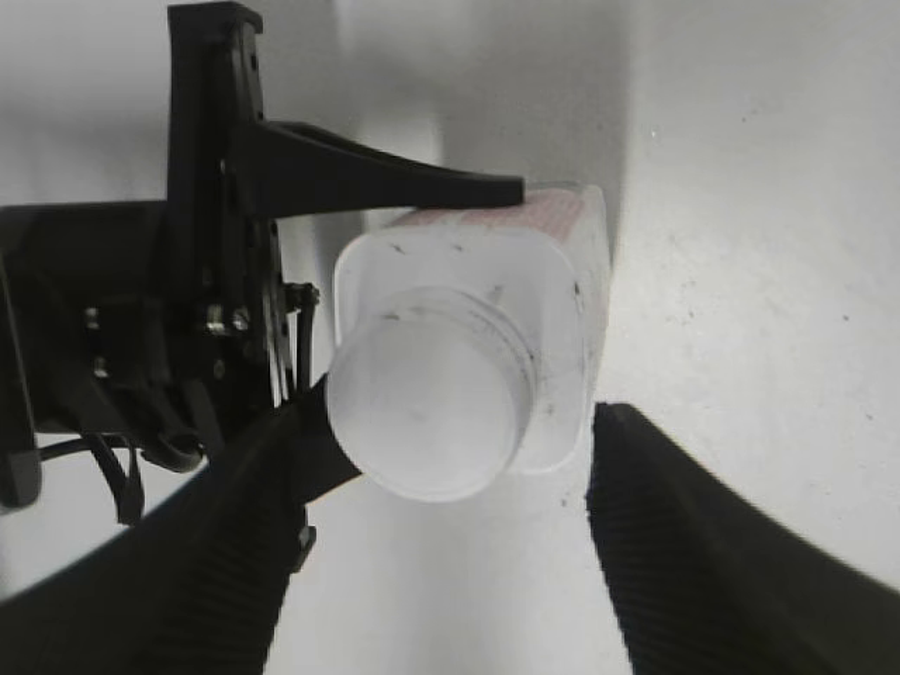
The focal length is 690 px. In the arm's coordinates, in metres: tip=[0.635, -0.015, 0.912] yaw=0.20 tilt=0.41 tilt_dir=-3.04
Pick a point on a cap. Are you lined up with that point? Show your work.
Cap: at (423, 409)
Where the gripper would land: (446, 456)
Error right in the picture ≈ -0.004 m
Error up in the picture ≈ 0.008 m
Picture right, in the arm's axes = (cos(yaw), sin(yaw)) = (cos(0.20), sin(0.20)) = (0.980, 0.199)
Picture up, in the arm's axes = (-sin(yaw), cos(yaw)) = (-0.199, 0.980)
Move = error right × picture right + error up × picture up = -0.004 × (0.980, 0.199) + 0.008 × (-0.199, 0.980) = (-0.006, 0.007) m
New position = tip + move = (0.635, -0.015) + (-0.006, 0.007) = (0.629, -0.008) m
Distance to move = √((-0.006)² + 0.007²) = 0.009 m
Lined up (within 0.02 m)? 0.009 < 0.02, so yes
